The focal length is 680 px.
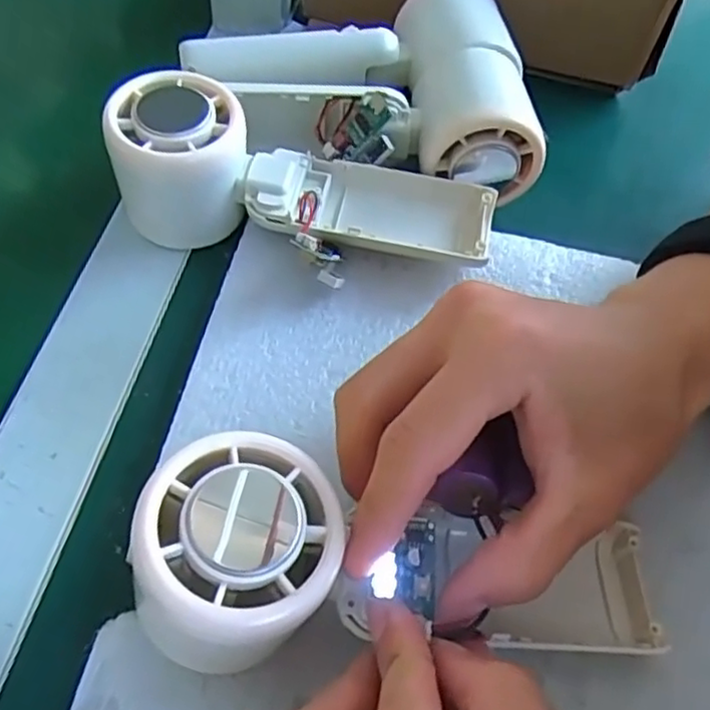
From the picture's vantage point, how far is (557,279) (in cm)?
30.3

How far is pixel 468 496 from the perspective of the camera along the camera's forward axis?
20.7 cm

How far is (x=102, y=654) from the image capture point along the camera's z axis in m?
0.210

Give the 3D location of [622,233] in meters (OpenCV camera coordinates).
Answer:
(0.129, -0.059, 0.329)

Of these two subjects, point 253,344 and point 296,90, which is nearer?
point 253,344

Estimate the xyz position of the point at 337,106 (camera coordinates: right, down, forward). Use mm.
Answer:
(-8, -115, 315)

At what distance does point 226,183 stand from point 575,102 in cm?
21.9

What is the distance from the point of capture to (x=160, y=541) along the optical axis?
0.569 ft

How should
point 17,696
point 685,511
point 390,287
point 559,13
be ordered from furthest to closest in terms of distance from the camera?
point 559,13
point 390,287
point 685,511
point 17,696

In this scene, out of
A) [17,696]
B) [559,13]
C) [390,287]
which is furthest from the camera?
[559,13]

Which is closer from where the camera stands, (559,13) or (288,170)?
(288,170)

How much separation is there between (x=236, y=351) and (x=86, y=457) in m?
0.068

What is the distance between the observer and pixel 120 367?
0.916 feet

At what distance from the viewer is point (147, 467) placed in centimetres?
25.2

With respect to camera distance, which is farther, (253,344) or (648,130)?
(648,130)

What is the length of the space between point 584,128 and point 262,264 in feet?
0.665

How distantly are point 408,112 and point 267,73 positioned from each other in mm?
73

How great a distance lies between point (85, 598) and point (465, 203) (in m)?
0.216

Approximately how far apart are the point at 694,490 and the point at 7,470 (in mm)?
255

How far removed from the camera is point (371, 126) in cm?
30.2

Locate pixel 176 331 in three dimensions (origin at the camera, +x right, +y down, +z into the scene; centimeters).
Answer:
(-7.5, -1.0, 28.7)

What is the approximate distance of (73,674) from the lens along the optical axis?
215mm

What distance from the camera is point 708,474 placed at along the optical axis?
0.853ft
